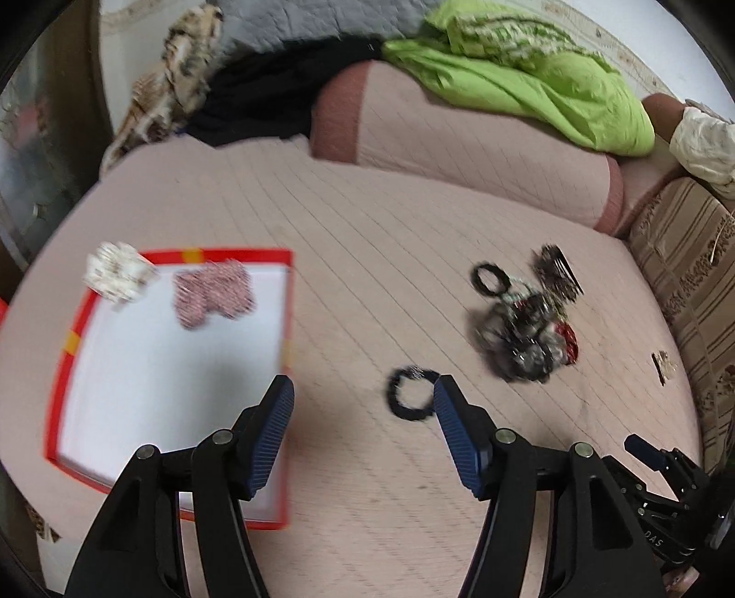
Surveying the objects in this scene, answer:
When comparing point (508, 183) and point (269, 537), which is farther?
point (508, 183)

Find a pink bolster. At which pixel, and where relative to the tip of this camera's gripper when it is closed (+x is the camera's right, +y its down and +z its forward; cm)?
(460, 151), offset (18.9, -34.5, 34.5)

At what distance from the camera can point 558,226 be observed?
1.604 feet

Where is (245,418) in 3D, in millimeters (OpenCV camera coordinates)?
(-40, 37, 83)

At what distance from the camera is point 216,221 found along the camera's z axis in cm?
35.0

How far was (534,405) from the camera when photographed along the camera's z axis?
252 millimetres

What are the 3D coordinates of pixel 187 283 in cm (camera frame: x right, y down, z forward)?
(-17.9, -2.4, 24.3)

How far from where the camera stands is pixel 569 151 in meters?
0.442

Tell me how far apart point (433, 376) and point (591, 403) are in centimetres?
22.7

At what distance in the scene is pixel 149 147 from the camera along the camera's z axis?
464mm

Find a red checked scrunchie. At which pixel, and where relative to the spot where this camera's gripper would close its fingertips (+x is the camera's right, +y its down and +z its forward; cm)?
(211, 294), offset (-14.5, -4.7, 10.8)

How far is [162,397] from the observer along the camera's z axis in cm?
19.7

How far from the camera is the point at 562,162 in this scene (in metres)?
0.454

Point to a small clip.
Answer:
[660,366]

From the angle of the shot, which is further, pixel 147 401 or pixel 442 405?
pixel 147 401

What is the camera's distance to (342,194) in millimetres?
421

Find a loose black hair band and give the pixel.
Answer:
(411, 393)

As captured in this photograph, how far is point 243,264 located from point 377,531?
0.294 metres

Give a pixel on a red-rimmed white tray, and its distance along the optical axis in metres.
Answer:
(285,294), 0.286 metres

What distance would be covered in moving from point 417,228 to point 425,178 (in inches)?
7.39

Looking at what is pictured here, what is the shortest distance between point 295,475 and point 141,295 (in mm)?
261

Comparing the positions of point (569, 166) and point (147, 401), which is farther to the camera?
point (569, 166)

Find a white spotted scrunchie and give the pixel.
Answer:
[117, 274]
